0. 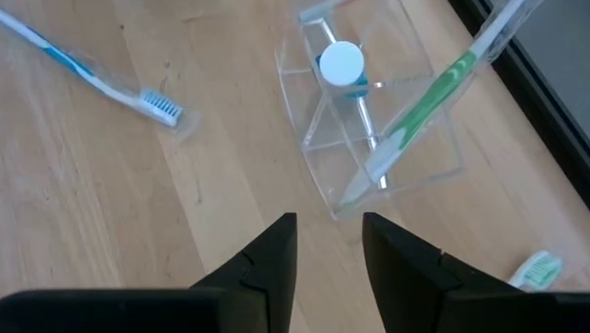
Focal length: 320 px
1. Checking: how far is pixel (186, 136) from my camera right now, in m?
0.227 m
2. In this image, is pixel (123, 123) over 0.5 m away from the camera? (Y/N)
N
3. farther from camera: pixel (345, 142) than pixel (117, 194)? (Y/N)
Y
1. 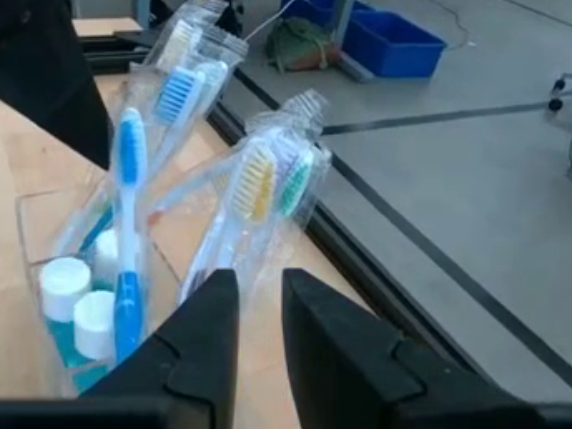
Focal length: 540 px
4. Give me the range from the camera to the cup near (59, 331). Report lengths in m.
0.229 m
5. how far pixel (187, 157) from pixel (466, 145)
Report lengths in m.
2.320 m
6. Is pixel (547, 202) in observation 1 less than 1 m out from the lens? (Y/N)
N
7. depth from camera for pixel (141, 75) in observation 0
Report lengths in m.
0.238 m
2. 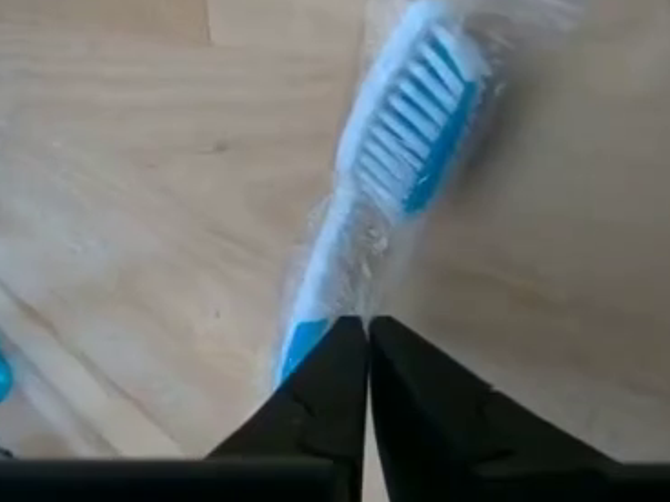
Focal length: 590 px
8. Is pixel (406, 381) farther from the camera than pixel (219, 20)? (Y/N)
N
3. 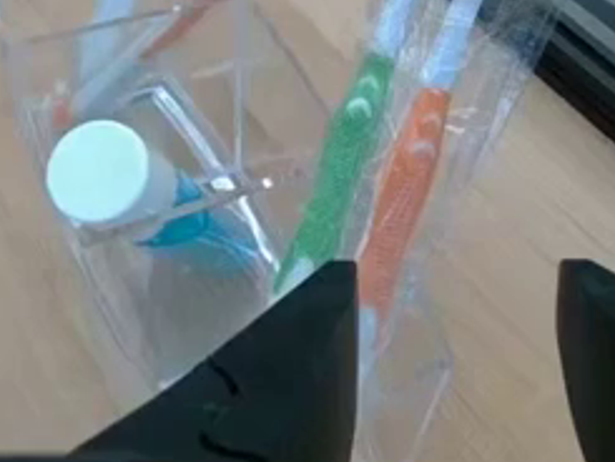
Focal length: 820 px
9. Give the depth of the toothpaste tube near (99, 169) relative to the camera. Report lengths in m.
0.176 m
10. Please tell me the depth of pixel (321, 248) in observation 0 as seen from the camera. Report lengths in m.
0.215 m
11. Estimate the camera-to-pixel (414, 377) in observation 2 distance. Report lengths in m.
0.080 m
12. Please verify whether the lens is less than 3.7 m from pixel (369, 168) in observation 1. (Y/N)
Y
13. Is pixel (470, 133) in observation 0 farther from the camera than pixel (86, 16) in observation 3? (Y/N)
N
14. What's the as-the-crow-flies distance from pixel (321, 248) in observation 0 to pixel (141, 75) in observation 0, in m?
0.184 m
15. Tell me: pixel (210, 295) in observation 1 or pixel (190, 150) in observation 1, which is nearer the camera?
pixel (210, 295) in observation 1
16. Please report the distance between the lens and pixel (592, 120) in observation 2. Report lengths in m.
0.091 m
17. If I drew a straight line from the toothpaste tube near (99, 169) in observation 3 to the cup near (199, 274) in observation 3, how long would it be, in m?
0.095 m
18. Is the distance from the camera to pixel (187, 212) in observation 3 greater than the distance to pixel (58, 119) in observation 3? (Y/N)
N
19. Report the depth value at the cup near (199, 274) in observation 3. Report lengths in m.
0.267 m
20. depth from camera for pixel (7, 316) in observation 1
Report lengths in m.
0.316 m
